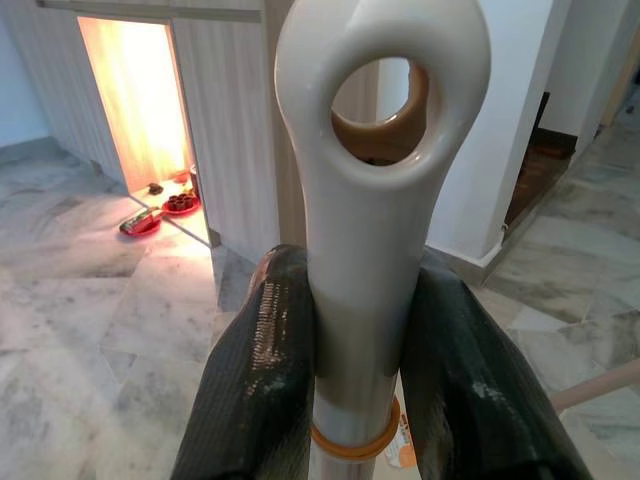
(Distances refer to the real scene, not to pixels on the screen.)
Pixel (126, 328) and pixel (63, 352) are 16.0 centimeters apart.
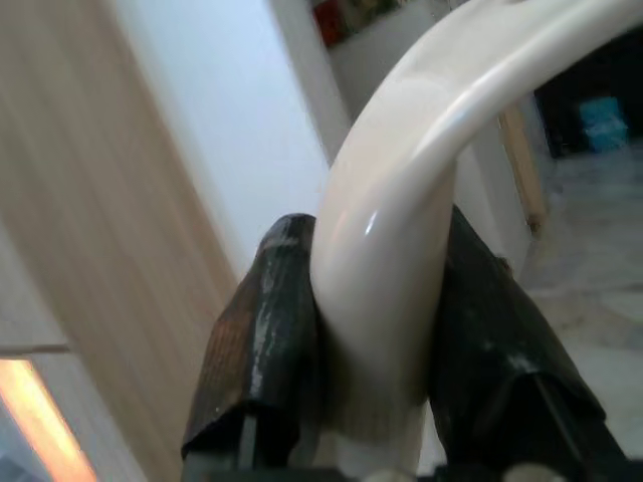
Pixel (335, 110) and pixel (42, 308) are 73.4 centimeters apart.
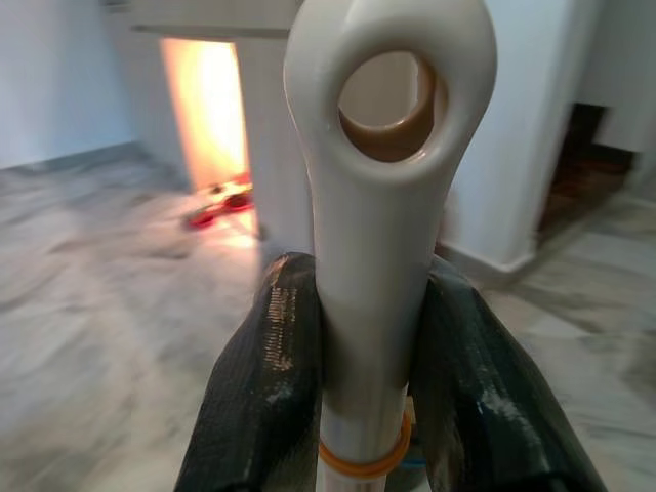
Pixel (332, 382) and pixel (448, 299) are 2.9 centimeters apart.
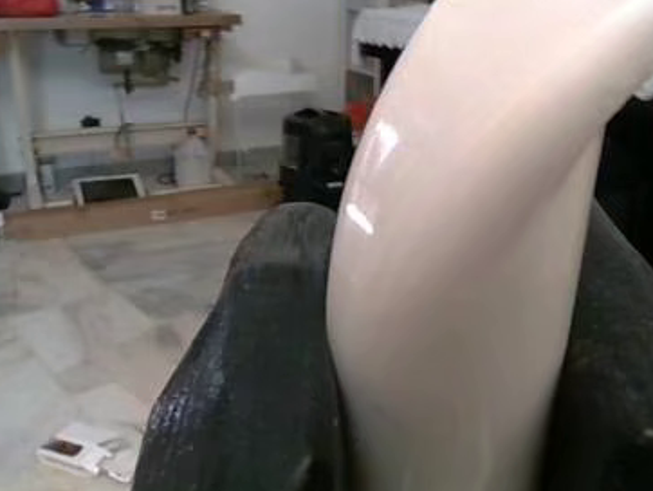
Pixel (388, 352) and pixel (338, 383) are 0.8 centimeters apart.
